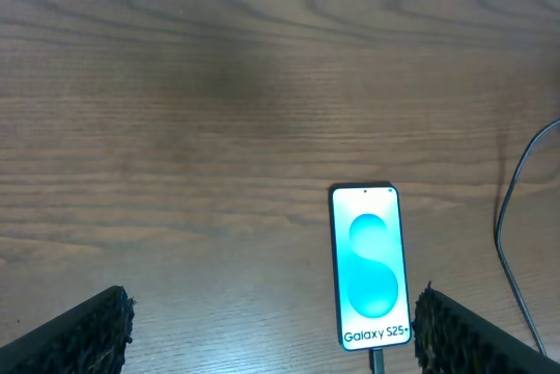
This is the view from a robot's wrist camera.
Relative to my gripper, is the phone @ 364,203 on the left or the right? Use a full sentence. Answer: Relative to the gripper, the phone @ 364,203 is on the right.
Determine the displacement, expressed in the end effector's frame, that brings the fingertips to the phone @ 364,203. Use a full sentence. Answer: In gripper coordinates, the offset from the fingertips to the phone @ 364,203 is 8.9cm to the right, 9.2cm down and 22.8cm forward.
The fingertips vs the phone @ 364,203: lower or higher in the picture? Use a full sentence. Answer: The fingertips are lower in the picture.
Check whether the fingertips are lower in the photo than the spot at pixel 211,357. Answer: No.
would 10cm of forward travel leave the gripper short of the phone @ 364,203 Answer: yes
